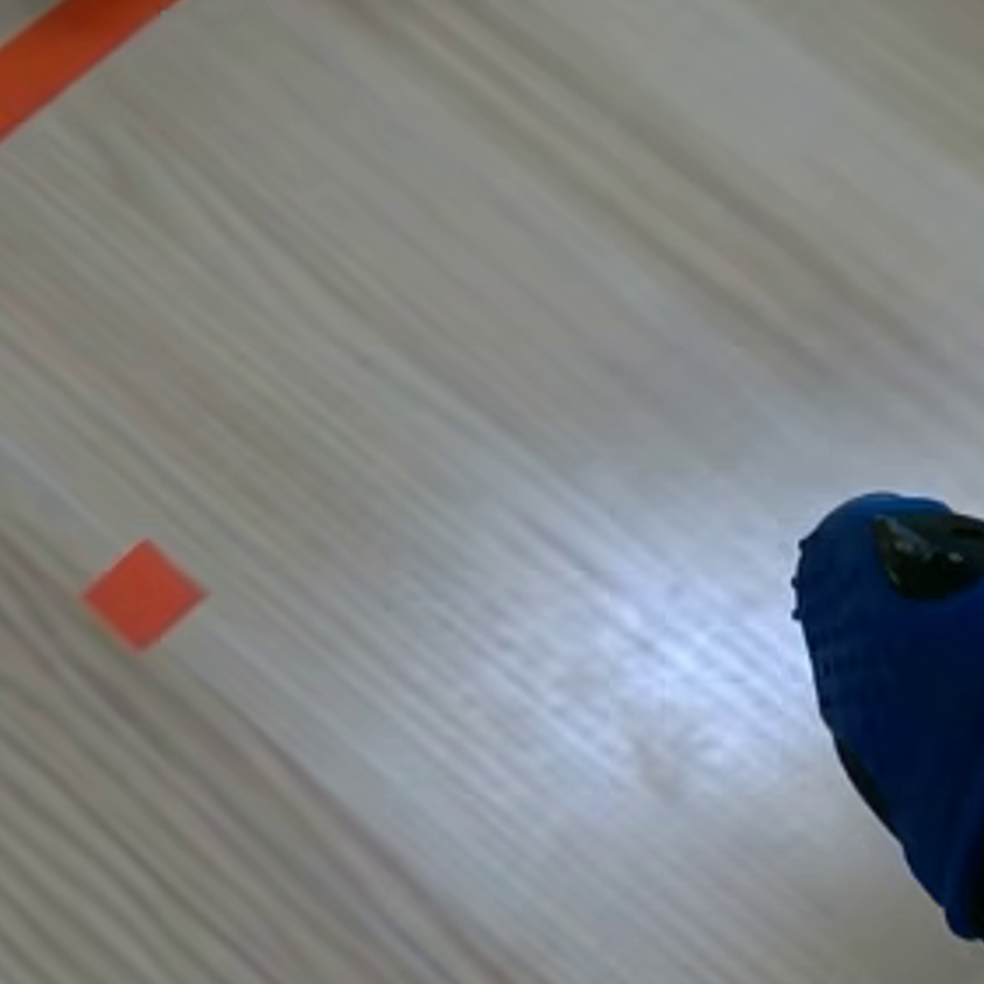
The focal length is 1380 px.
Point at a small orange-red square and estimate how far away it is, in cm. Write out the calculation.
Position in the image: (141, 593)
Endpoints: (112, 627), (174, 565)
Apparent size = √((174 − 112)² + (627 − 565)²) = 88 px
Physical size ≈ 1.9 cm
Depth = focal length × physical size / apparent size = 1380 × 1.9 / 88 = 29.8 cm
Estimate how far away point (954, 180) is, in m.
0.379
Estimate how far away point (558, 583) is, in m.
0.322
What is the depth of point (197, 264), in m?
0.334
